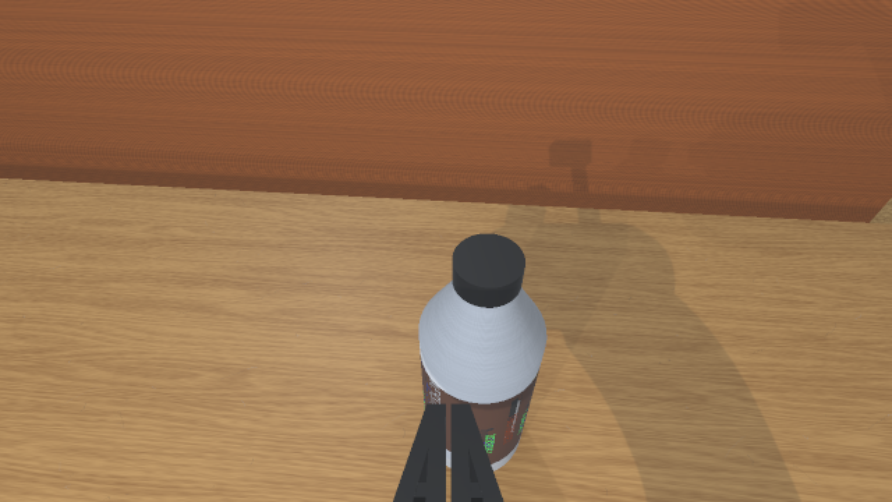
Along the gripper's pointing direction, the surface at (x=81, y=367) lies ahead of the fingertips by 220 mm.
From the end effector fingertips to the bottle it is 108 mm.
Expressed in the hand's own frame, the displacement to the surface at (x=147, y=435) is 196 mm left, 147 mm down and 177 mm forward.
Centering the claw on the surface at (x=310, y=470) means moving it 85 mm left and 157 mm down.
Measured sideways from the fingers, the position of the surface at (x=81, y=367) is 264 mm left.
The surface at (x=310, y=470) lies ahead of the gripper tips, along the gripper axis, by 158 mm.
